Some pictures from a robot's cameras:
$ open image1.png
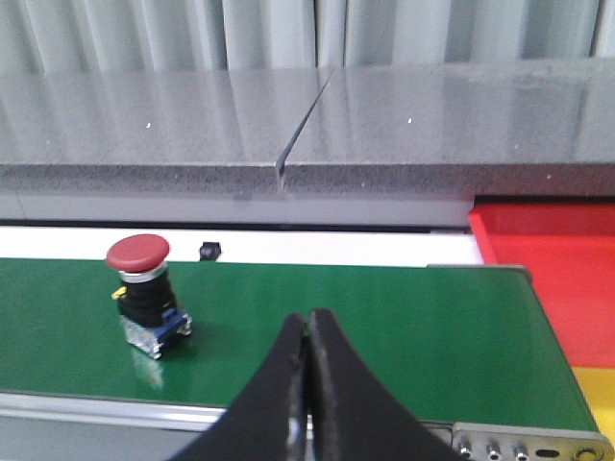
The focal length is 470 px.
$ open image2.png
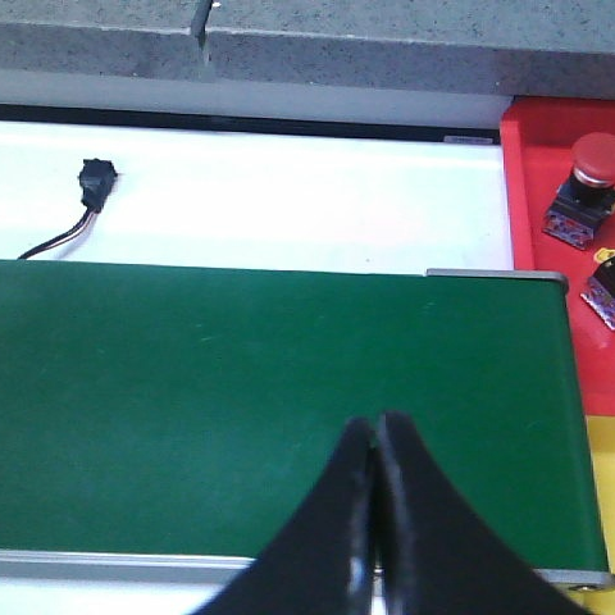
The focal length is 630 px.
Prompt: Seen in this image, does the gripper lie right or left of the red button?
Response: Left.

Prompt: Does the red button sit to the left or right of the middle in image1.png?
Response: Left.

